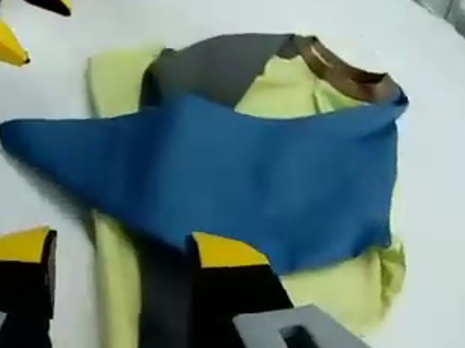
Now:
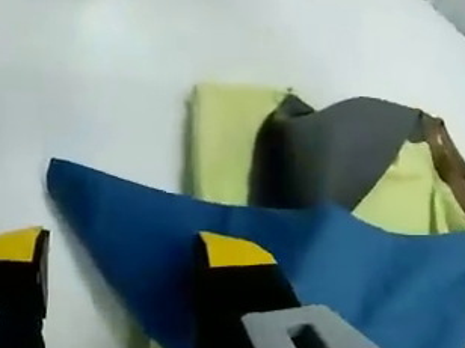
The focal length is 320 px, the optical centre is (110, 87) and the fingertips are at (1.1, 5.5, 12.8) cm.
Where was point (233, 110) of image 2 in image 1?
[121, 68]
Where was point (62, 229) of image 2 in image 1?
[17, 167]
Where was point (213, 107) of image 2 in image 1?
[105, 69]
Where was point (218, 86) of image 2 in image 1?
[108, 55]
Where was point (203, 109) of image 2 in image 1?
[97, 71]
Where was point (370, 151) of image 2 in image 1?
[234, 70]
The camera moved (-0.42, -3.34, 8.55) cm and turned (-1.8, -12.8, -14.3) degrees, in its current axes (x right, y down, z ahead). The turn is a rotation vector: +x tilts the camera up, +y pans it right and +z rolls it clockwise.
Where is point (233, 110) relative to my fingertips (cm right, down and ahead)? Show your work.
Same point in image 1: (121, 68)
Lens distortion: small
Without the rotation = (121, 68) rotated by (1.8, 12.8, 14.3) degrees = (200, 70)
Parallax in y = 70 − 110 = -40 px
Pixels from centre = 70 − 87 = -17 px
Depth = (focal length × move down − pixels from centre × move ahead) ÷ parallax = (320 × (-3.34) − (-17) × 8.55) ÷ (-40) = (-1068.8 − (-145.35)) ÷ (-40) = -923.45 ÷ (-40) = 23.1 cm
Right of the camera ≈ 9.3 cm
Down from the camera ≈ 1.8 cm
From the fingertips = (right, down, depth) − fingertips = (9.3, 1.8, 23.1) − (1.1, 5.5, 12.8) = (8.2, -3.7, 10.3) cm
Between the fingers? no
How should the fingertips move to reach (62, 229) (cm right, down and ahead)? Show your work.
Same point in image 1: (17, 167)
Lens distortion: too large to triangulate
Depth ≈ 16.0 cm
Right of the camera ≈ -2.6 cm
Down from the camera ≈ 7.8 cm
From the fingertips = (right, down, depth) − fingertips = (-2.6, 7.8, 16.0) − (1.1, 5.5, 12.8) = (-3.7, 2.3, 3.2) cm
Between the fingers? no
